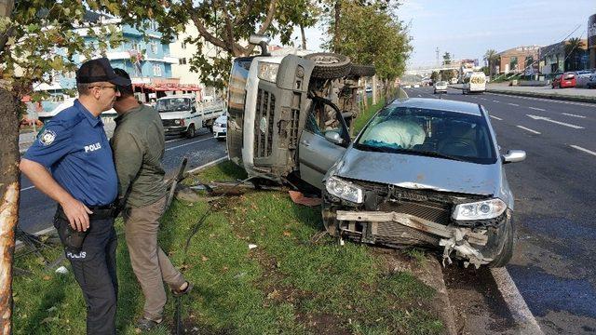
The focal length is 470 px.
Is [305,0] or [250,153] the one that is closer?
[250,153]

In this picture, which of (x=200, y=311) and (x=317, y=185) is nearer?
(x=200, y=311)

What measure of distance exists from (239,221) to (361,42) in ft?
61.9

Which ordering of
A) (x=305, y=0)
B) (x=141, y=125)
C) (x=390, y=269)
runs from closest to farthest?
(x=141, y=125) < (x=390, y=269) < (x=305, y=0)

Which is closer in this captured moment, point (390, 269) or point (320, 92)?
point (390, 269)

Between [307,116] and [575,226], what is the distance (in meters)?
3.88

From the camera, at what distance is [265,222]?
6.03 metres

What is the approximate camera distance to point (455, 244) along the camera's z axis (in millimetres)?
4180

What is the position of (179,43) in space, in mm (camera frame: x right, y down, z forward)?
(-18563, -19436, 73000)

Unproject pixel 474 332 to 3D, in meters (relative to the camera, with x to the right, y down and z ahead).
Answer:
(1.38, 1.29, 3.65)

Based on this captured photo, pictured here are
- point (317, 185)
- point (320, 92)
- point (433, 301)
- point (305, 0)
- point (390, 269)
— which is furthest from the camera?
point (305, 0)

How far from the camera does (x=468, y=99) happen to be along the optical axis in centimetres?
3900

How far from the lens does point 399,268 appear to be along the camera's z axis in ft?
14.8

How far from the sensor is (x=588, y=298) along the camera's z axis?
13.6 ft

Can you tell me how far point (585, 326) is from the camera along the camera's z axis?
3.67m

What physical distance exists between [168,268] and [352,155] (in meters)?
2.40

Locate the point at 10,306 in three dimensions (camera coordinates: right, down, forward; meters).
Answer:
(-1.59, 0.77, 2.58)

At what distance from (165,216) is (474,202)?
391 cm

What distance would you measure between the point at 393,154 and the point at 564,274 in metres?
2.06

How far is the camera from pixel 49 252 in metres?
5.12

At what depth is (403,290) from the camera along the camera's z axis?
13.0ft

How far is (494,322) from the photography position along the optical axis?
3.78 meters

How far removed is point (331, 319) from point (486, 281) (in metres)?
1.90
